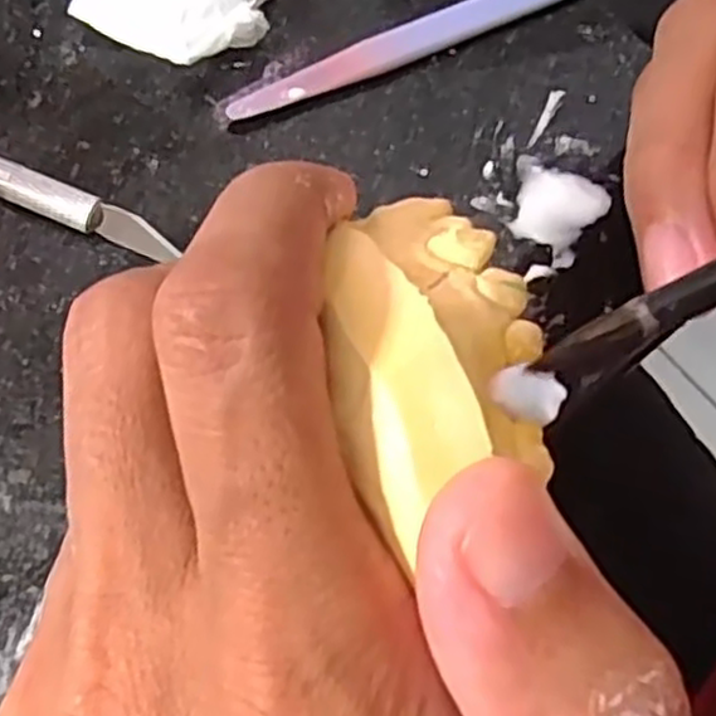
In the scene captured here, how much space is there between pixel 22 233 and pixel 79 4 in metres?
0.06

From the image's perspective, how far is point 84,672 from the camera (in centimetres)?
10.5

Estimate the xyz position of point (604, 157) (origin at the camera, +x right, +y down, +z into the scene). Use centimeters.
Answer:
(5.5, -4.5, 19.6)

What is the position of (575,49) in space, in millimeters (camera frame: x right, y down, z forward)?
(52, -74, 205)

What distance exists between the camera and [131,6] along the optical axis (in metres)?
0.18

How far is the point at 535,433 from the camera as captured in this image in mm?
107

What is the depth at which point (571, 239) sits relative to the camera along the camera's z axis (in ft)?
0.62

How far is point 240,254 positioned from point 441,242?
3.1 cm

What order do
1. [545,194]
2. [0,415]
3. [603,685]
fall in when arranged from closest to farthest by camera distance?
1. [603,685]
2. [0,415]
3. [545,194]

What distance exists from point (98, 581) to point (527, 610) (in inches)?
1.98

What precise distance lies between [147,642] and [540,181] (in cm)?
13.0

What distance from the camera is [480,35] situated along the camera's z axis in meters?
0.20

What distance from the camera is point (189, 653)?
0.10 meters

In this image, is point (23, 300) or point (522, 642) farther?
point (23, 300)

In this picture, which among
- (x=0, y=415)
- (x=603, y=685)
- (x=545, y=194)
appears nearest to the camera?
(x=603, y=685)

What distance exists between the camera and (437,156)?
192 millimetres

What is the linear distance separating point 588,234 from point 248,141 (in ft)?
0.25

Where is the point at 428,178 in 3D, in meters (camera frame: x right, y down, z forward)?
(0.016, -0.040, 0.191)

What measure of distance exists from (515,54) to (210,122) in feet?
0.24

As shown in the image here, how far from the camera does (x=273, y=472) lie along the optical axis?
0.307 feet

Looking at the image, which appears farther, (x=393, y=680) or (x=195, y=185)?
(x=195, y=185)

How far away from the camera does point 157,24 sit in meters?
0.18

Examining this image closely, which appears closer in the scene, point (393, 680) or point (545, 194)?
point (393, 680)
